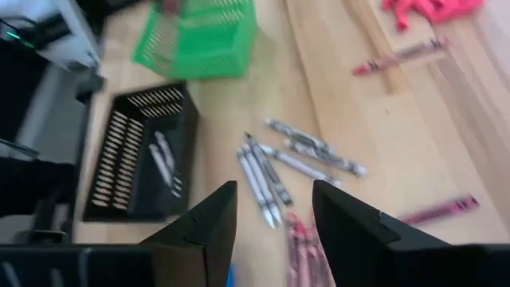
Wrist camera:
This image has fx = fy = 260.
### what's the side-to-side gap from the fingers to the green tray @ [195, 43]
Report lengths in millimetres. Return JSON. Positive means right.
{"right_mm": -97}

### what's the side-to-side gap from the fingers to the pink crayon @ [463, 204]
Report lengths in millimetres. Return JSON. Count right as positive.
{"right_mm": 158}

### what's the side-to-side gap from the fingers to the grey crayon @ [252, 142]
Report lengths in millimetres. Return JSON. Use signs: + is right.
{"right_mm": -12}

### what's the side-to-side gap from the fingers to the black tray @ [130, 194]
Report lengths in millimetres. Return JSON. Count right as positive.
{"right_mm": -162}

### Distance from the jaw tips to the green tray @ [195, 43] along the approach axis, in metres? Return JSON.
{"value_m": 0.317}

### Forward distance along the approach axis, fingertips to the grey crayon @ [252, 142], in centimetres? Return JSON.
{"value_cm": 17.4}

